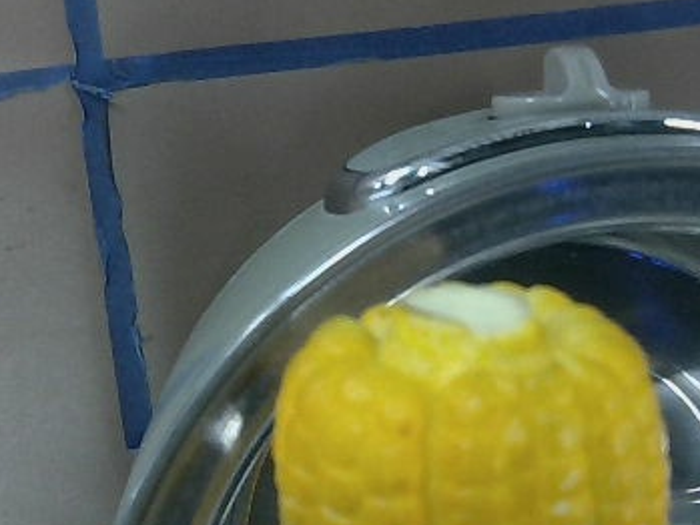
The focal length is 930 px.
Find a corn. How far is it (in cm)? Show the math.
Position in the image: (472, 469)
Endpoints: (279, 513), (666, 513)
Apparent size = 666 − 279 = 387 px
Real size ≈ 5.5 cm
Depth = focal length × real size ÷ apparent size = 930 × 5.5 ÷ 387 = 13.2 cm
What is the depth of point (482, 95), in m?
0.313
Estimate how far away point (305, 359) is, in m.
0.136
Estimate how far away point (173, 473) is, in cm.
17.9
